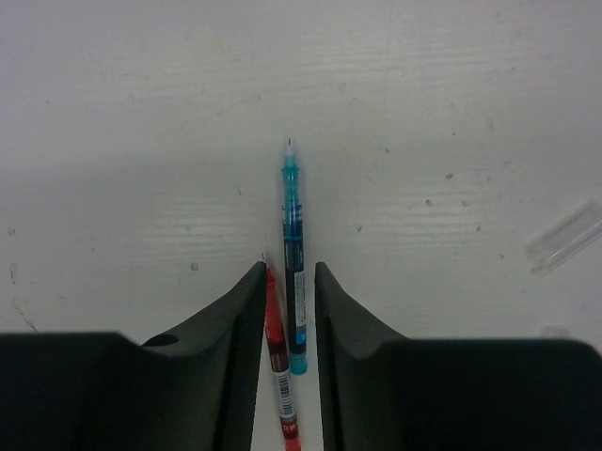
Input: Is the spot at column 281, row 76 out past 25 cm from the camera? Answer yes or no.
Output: No.
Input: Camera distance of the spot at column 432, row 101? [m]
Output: Around 0.169 m.
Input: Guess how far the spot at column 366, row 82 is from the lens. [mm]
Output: Around 167 mm.
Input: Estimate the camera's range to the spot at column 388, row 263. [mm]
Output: Around 188 mm.
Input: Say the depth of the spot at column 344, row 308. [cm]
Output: Around 9.7 cm.
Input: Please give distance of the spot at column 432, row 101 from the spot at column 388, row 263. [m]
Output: Around 0.081 m.
